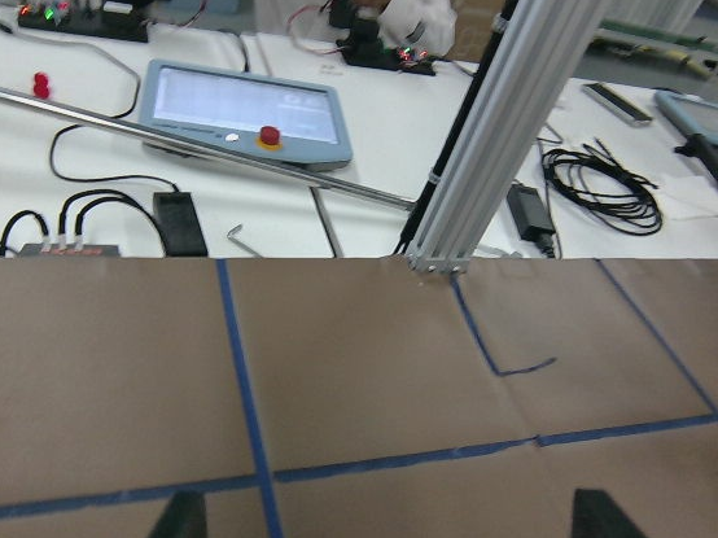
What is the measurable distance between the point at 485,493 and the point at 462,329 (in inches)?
6.90

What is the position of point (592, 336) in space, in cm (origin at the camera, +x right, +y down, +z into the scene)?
(25.8, 7.5, 66.7)

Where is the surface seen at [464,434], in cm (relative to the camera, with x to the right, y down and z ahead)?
(9.2, 14.5, 52.5)

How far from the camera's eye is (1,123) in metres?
0.748

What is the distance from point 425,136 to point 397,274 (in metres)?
0.467

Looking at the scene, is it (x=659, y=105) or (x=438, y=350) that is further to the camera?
(x=659, y=105)

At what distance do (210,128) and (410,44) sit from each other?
781 mm

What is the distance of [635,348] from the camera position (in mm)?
674

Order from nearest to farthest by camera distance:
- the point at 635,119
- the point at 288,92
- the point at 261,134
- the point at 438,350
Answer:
the point at 438,350
the point at 261,134
the point at 288,92
the point at 635,119

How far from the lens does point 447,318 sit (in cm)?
62.1

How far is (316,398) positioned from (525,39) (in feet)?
1.096

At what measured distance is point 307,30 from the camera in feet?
4.034

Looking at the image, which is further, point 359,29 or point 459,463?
point 359,29

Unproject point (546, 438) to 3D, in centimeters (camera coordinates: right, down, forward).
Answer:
(17.1, 15.5, 54.8)

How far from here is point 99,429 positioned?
0.435m

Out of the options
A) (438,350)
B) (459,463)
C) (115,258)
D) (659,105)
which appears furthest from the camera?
(659,105)

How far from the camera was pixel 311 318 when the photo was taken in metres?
0.569

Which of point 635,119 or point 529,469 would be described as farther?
point 635,119

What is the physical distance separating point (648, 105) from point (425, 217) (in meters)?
1.094

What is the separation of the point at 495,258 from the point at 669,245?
46.0cm

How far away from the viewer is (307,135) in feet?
2.887

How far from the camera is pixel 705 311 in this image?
765 millimetres

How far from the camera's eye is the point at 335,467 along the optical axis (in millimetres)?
469
